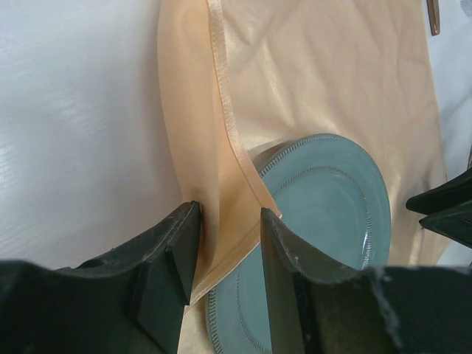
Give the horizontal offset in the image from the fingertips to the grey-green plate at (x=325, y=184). 0.078 m right
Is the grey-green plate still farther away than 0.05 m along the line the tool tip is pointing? Yes
